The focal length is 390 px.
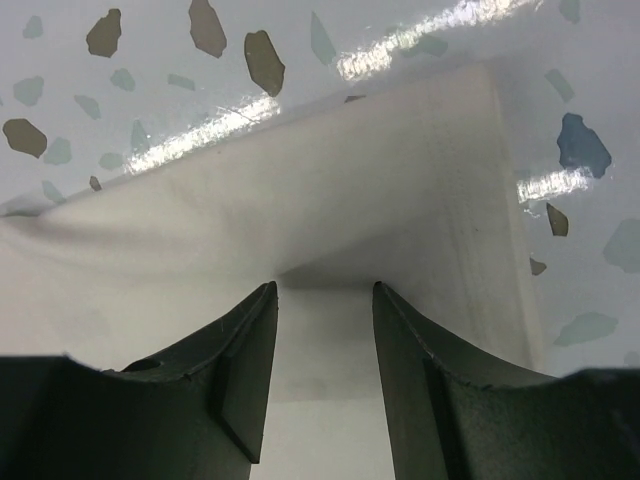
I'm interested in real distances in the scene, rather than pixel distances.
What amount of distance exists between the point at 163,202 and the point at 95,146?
36 mm

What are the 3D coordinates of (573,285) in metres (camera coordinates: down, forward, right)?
(0.013, 0.133, 0.084)

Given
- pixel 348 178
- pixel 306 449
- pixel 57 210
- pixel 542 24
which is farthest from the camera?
pixel 306 449

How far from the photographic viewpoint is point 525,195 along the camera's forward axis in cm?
12.6

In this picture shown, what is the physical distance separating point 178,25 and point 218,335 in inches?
4.15

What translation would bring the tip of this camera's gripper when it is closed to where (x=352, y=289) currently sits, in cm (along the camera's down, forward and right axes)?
(-0.1, 0.5, 1.1)

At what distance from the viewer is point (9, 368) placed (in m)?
0.033

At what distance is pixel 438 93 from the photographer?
0.395 ft

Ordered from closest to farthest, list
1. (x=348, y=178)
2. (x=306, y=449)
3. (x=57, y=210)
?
(x=348, y=178)
(x=57, y=210)
(x=306, y=449)

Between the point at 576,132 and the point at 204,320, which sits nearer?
the point at 576,132

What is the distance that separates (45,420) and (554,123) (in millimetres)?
134

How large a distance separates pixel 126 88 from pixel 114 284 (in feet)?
0.284

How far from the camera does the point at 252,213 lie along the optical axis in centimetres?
14.9

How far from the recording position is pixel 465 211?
5.22 inches

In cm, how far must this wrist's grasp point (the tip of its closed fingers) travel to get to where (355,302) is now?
1.5

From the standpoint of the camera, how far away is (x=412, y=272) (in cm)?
14.6

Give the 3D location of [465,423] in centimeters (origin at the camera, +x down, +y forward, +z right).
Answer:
(2.5, 5.5, 1.9)

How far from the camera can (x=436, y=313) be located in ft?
0.493

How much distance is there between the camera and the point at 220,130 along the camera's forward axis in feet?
0.465

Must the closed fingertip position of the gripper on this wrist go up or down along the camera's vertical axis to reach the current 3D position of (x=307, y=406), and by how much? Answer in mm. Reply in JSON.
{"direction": "down", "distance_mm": 58}

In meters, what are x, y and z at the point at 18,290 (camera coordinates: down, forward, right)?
(0.022, 0.197, -0.157)

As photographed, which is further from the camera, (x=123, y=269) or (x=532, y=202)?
(x=123, y=269)

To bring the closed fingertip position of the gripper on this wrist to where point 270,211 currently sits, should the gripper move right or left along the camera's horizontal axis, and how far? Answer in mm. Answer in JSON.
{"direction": "left", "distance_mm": 20}

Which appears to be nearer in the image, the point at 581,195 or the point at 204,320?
the point at 581,195

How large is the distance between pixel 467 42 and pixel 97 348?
21.1 cm

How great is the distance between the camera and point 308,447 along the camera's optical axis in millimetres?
195
